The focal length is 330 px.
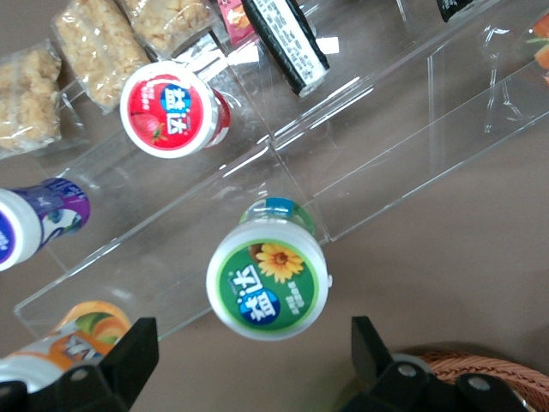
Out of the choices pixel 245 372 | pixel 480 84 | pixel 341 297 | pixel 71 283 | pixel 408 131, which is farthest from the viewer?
pixel 245 372

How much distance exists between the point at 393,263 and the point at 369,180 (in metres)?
0.106

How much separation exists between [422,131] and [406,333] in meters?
0.240

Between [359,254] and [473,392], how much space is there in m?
0.300

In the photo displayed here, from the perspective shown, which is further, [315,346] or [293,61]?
[315,346]

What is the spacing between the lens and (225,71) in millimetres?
344

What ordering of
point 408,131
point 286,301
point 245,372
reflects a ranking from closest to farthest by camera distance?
1. point 286,301
2. point 408,131
3. point 245,372

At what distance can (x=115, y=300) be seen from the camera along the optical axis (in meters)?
0.247

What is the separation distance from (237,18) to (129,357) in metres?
0.268

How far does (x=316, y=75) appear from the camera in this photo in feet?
0.694

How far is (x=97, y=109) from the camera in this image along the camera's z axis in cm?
36.2

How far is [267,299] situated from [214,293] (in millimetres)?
24

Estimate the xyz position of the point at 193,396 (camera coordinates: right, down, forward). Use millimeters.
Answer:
(-112, 251, 431)

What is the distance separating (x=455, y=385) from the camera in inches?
3.80

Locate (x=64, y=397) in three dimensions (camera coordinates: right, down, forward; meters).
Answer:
(-0.054, 0.048, 0.083)

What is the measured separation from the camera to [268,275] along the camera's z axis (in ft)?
0.480

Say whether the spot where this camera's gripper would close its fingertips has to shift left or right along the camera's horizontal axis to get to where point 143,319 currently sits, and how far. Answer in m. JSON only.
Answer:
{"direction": "left", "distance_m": 0.045}

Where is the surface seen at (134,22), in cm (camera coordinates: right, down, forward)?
(-13.5, -17.3, 30.8)

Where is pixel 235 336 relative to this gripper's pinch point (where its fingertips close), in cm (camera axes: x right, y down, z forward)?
(-4.4, 10.8, 25.6)

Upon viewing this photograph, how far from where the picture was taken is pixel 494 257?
376mm

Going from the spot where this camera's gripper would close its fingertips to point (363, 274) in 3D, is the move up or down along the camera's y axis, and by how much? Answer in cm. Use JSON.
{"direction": "down", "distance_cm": 2.6}

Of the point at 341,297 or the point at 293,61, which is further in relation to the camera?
the point at 341,297

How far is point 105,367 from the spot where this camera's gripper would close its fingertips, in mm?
68

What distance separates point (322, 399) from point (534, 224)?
330 mm

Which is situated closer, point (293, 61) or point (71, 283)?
point (293, 61)

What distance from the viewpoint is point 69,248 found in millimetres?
397

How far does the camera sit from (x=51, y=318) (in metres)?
0.250
